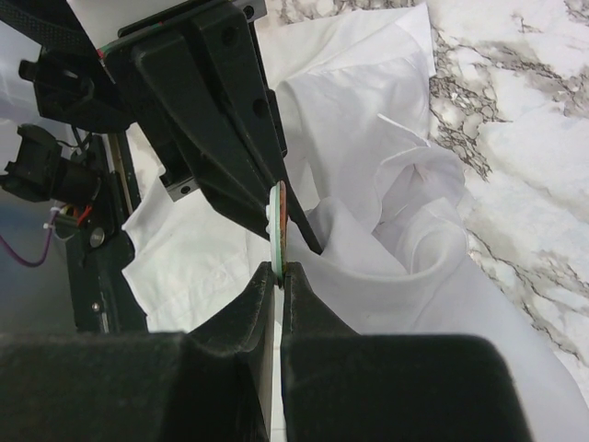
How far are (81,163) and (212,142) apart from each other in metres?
0.520

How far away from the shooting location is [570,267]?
274mm

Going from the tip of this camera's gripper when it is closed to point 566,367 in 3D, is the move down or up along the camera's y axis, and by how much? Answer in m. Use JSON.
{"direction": "down", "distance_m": 0.086}

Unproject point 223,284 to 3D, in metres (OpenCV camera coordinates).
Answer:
(-0.083, 0.070, 0.409)

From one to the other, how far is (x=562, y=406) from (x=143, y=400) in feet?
1.001

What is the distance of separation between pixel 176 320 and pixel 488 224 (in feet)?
1.147

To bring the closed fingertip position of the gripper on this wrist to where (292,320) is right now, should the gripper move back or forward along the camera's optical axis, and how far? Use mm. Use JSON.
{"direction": "back", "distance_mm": 63}

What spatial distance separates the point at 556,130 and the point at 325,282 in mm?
261

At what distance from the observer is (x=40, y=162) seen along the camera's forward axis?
18.08 inches

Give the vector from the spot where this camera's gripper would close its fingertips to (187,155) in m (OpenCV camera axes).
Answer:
(-0.051, -0.055, 0.037)

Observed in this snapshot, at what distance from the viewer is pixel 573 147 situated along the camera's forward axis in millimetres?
292

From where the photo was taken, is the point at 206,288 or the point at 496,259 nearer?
the point at 496,259

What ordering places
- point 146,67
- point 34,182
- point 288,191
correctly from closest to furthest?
point 146,67 → point 288,191 → point 34,182

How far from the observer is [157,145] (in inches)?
7.66

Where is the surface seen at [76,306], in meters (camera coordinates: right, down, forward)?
(-0.317, 0.120, 0.516)

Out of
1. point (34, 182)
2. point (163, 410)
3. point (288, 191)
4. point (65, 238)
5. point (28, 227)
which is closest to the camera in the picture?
point (163, 410)

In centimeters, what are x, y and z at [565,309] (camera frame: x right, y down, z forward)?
(20.2, 6.5, 26.9)

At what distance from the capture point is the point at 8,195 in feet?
2.249

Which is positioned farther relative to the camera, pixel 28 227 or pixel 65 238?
pixel 28 227

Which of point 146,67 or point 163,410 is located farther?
point 146,67

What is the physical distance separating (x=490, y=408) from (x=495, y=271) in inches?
12.00

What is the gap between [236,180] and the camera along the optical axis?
0.551 feet

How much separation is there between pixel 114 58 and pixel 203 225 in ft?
1.007

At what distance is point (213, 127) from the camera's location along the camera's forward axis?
16.2 centimetres

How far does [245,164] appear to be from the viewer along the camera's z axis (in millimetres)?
168

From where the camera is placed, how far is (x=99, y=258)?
519mm

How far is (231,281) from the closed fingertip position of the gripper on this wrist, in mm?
269
